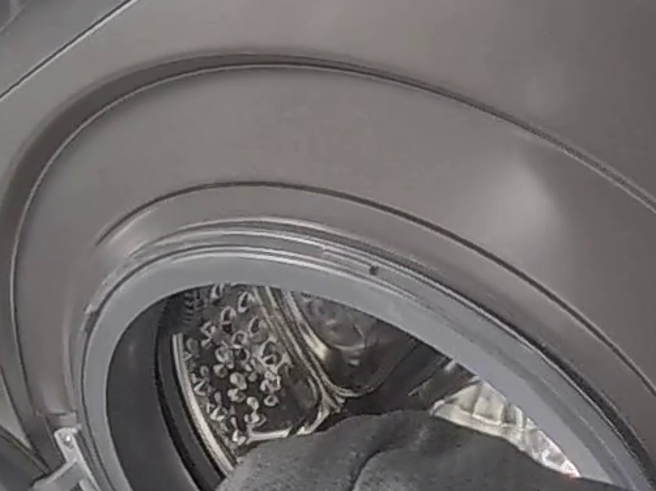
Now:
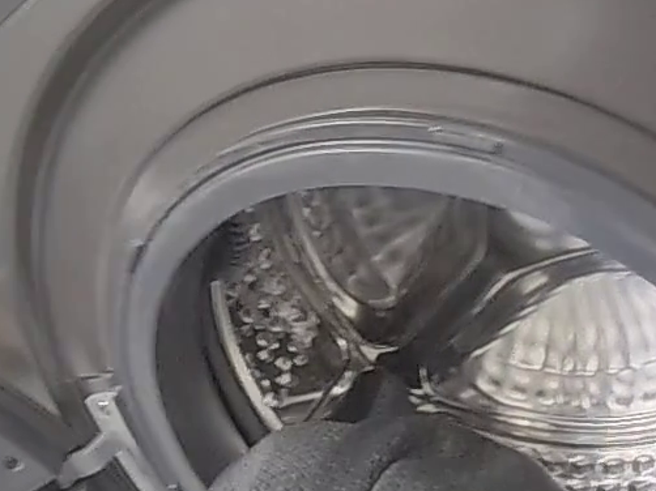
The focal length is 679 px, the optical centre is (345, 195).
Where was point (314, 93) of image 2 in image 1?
[234, 203]
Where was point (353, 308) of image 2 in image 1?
[324, 352]
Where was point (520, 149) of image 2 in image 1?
[401, 273]
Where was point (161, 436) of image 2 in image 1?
[114, 473]
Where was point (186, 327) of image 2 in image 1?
[140, 379]
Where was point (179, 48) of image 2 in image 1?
[126, 152]
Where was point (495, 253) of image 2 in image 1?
hidden
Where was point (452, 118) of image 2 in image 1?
[345, 238]
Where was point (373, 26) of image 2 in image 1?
[279, 154]
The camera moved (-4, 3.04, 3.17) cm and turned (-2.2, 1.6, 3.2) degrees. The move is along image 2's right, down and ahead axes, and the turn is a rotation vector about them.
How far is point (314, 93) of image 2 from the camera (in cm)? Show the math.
Match in image 1: (234, 203)
Lens distortion: small
Without the rotation = (234, 203) rotated by (2.2, -1.6, -3.2) degrees = (214, 184)
Shift in x = 214 - 314 = -100 px
Pixels from centre = 214 - 345 = -131 px
Depth = (focal length × move right - pixels from centre × move ahead) / shift = (679 × (-4) - (-131) × 3.17) / (-100) = (-2716 - (-415.27)) / (-100) = -2300.73 / (-100) = 23.0 cm
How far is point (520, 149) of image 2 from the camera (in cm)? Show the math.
Match in image 1: (401, 273)
Lens distortion: small
Without the rotation = (401, 273) rotated by (2.2, -1.6, -3.2) degrees = (385, 244)
Shift in x = 385 - 520 = -135 px
Pixels from centre = 385 - 345 = 40 px
Depth = (focal length × move right - pixels from centre × move ahead) / shift = (679 × (-4) - 40 × 3.17) / (-135) = (-2716 - 126.8) / (-135) = -2842.8 / (-135) = 21.1 cm
